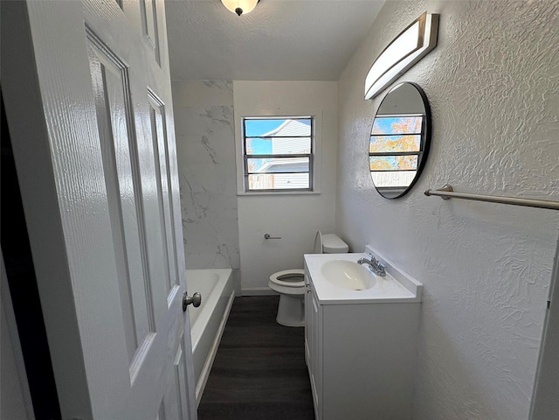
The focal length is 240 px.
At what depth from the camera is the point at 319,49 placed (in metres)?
1.95

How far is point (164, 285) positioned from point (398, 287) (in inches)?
43.8

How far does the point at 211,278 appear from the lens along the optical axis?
2672 mm

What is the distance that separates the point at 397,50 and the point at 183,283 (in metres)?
1.48

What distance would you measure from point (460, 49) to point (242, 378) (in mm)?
2145

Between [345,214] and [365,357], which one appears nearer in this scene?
[365,357]

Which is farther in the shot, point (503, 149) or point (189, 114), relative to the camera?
point (189, 114)

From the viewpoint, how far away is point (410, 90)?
117 centimetres

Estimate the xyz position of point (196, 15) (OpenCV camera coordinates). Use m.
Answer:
(-0.53, -1.24, 1.54)

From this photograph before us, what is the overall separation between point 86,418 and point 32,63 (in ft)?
1.54

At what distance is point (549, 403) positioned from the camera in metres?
0.39

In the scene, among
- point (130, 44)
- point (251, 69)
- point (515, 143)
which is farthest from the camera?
point (251, 69)

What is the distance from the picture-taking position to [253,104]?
8.41 feet

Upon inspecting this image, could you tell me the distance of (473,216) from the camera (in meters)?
0.82

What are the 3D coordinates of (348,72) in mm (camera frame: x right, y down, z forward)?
(620, -1229, 2152)

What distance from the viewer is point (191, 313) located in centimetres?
219

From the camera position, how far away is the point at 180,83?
252cm

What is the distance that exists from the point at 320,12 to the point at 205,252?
7.99ft

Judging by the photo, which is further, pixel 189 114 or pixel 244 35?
pixel 189 114

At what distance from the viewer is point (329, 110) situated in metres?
2.60

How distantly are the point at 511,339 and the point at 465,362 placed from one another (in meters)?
0.26

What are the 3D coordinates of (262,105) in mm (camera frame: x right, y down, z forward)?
(-181, -1112, 2566)

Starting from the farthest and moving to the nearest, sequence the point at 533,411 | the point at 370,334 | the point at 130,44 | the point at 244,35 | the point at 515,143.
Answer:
the point at 244,35, the point at 370,334, the point at 515,143, the point at 130,44, the point at 533,411
